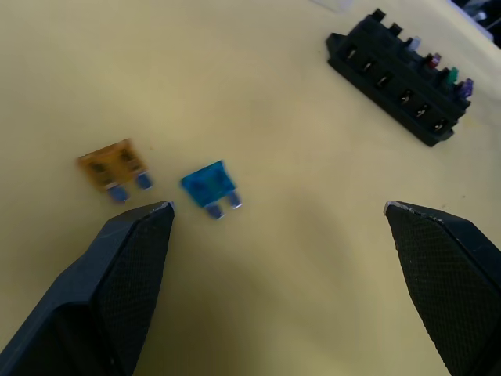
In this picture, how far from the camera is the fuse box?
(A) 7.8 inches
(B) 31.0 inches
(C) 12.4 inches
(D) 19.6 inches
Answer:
A
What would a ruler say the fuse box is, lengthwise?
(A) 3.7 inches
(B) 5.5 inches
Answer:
A
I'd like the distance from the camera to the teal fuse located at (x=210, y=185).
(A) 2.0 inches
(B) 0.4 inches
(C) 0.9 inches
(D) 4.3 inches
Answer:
D
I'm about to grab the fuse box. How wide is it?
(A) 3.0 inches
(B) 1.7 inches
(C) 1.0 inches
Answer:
B
